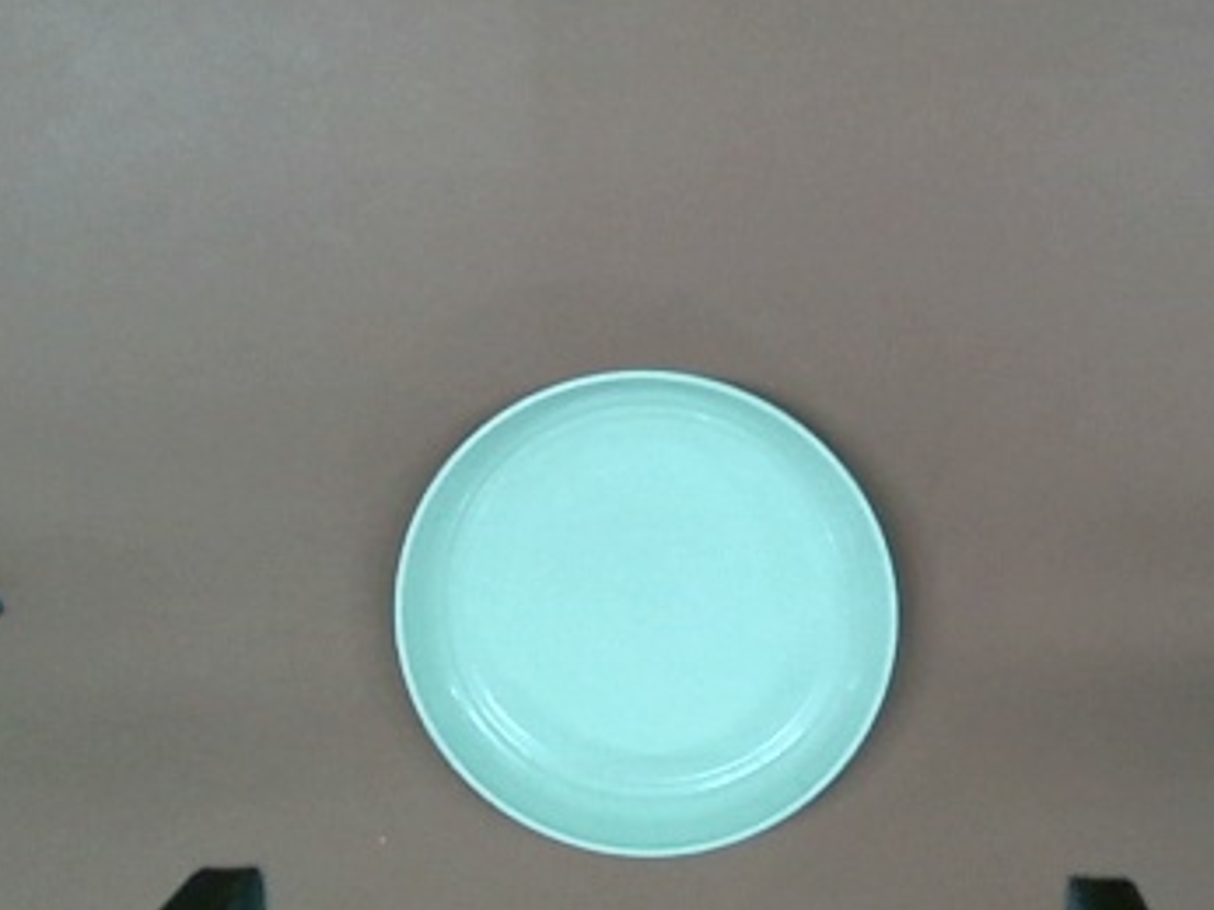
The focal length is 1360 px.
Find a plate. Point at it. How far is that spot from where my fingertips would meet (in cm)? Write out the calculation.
Where the fingertips would meet: at (678, 908), depth: about 16.4 cm
Plate: at (645, 600), depth: about 55.3 cm
Forward = object depth - fingertip depth = 55.3 - 16.4 = 38.9 cm
Right of the fingertips: about -3.9 cm
Down from the fingertips: about 1.6 cm
Straight-line distance = sqrt(forward^2 + right^2 + down^2) = sqrt(38.9^2 + (-3.9)^2 + 1.6^2) = 39.1 cm
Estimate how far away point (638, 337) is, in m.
0.543
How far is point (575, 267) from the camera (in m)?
0.540
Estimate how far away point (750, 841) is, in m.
0.572
